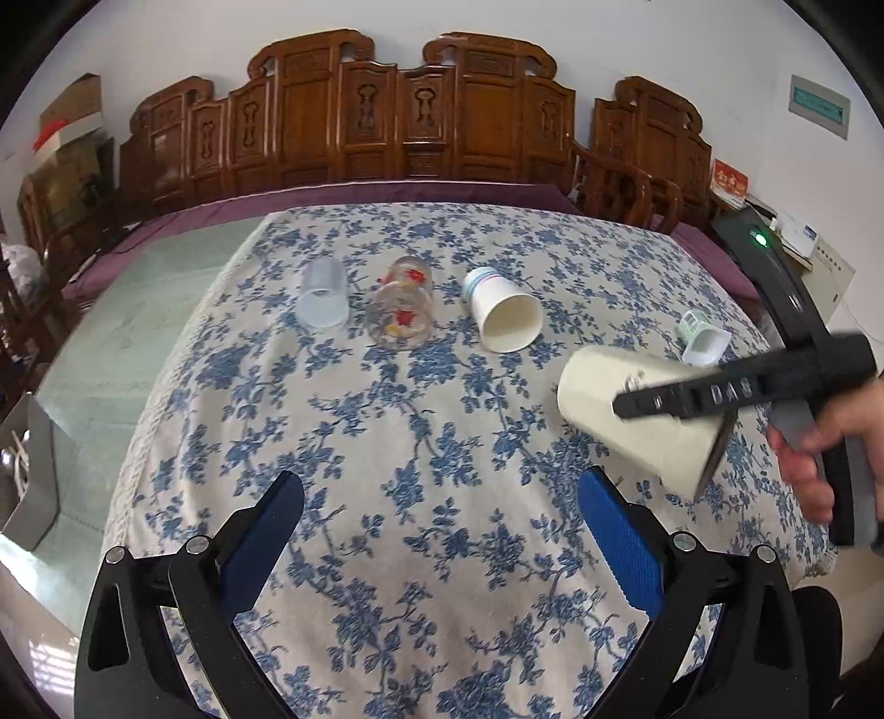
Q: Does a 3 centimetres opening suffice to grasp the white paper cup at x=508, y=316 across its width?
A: no
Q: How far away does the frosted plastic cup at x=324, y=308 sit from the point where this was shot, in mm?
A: About 351 millimetres from the camera.
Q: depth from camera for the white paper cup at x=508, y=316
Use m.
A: 0.333 metres or so.
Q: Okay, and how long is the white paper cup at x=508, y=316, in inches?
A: I make the white paper cup at x=508, y=316 about 3.8 inches.
